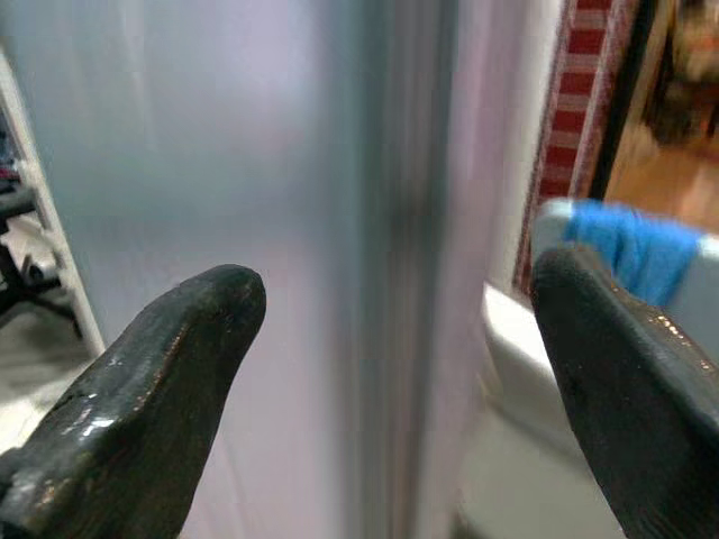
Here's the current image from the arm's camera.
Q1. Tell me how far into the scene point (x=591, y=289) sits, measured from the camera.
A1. Roughly 0.078 metres from the viewpoint.

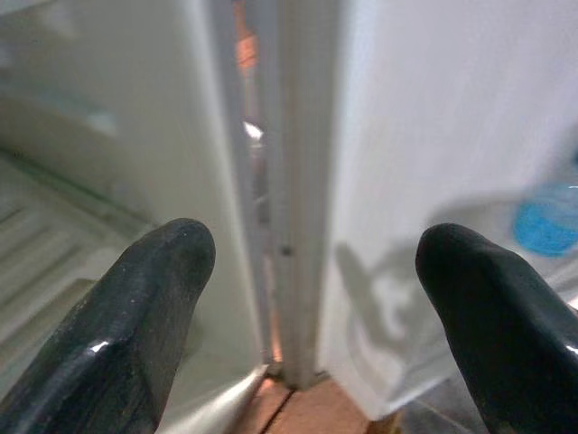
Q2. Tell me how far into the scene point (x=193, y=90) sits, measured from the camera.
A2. Roughly 0.185 metres from the viewpoint.

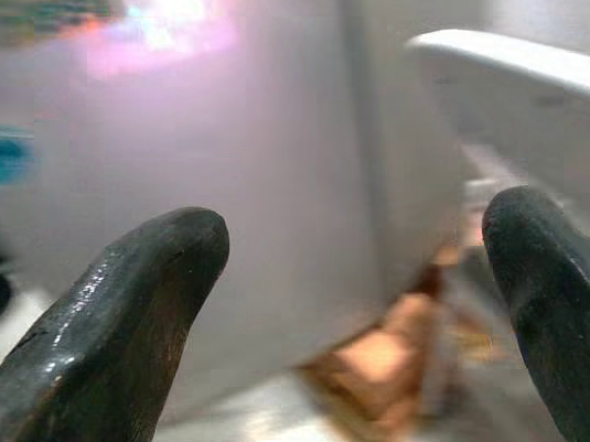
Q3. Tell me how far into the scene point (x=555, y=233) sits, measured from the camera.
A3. Roughly 0.073 metres from the viewpoint.

